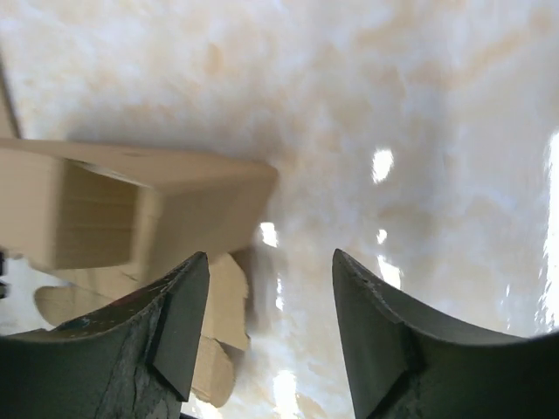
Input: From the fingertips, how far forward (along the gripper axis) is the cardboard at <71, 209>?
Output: 1.3 cm
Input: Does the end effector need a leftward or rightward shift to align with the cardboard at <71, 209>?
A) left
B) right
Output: A
